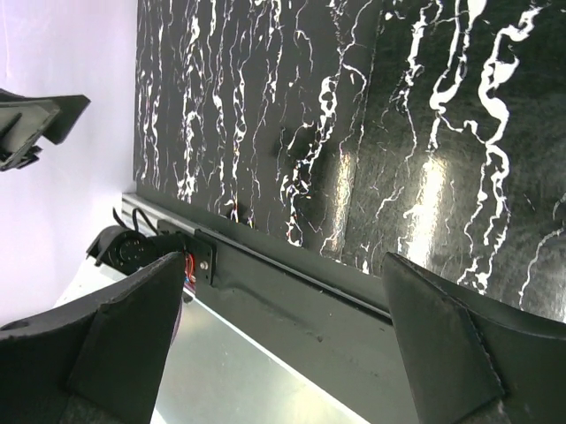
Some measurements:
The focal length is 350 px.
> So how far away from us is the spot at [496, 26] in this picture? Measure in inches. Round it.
11 in
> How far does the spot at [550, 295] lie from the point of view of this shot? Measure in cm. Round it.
26 cm
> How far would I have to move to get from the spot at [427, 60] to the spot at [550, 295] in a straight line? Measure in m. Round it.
0.22 m
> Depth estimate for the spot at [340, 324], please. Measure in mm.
397 mm
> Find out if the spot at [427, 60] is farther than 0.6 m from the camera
no
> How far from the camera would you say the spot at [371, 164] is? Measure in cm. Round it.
36 cm
